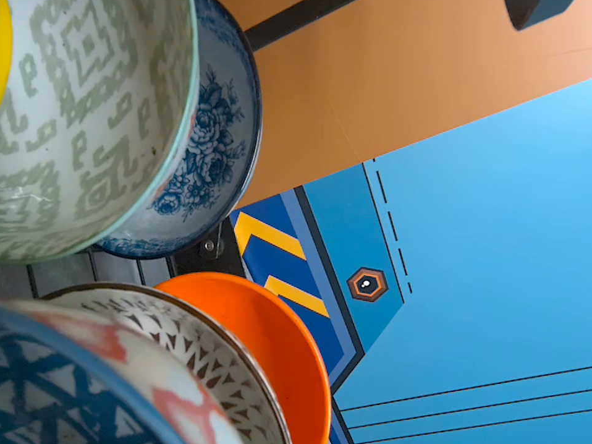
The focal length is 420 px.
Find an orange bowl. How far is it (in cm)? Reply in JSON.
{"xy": [248, 310], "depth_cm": 19.9}
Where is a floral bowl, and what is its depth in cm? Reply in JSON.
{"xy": [202, 191], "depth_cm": 20.8}
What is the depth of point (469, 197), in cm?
41.9
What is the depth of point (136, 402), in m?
0.062
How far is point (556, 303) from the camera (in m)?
0.464
